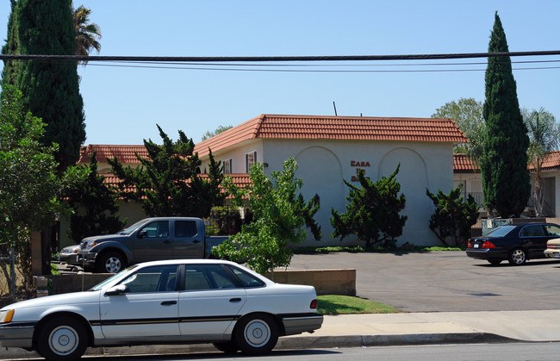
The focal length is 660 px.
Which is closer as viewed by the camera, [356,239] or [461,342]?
[461,342]

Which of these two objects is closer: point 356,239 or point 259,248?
point 259,248

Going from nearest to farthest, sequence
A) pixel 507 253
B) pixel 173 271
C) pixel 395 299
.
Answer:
pixel 173 271 < pixel 395 299 < pixel 507 253

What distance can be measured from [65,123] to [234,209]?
41.8 feet

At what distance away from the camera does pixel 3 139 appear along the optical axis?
15898mm

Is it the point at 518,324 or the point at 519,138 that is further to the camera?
the point at 519,138

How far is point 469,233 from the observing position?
33750 millimetres

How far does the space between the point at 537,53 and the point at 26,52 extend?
1382 cm

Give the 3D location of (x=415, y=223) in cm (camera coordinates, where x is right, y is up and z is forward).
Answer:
(722, -229, 3534)

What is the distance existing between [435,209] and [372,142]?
16.2 ft

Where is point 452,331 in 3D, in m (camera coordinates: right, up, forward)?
(3.32, -2.90, 12.77)

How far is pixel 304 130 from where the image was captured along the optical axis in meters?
33.8

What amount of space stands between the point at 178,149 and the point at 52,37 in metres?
8.43

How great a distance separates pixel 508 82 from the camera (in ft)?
119

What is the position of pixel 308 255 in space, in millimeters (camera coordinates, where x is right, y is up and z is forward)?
(1272, -3404, 30156)

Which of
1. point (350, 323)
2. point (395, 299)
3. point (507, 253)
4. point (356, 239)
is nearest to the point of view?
point (350, 323)

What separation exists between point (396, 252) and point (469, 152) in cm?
1407

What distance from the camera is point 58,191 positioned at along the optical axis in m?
16.0

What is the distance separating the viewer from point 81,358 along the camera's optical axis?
10.8m

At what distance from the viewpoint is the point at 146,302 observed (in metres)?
10.4

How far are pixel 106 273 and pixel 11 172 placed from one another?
3845mm

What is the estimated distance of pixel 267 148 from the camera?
3344cm

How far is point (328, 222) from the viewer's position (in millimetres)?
34344
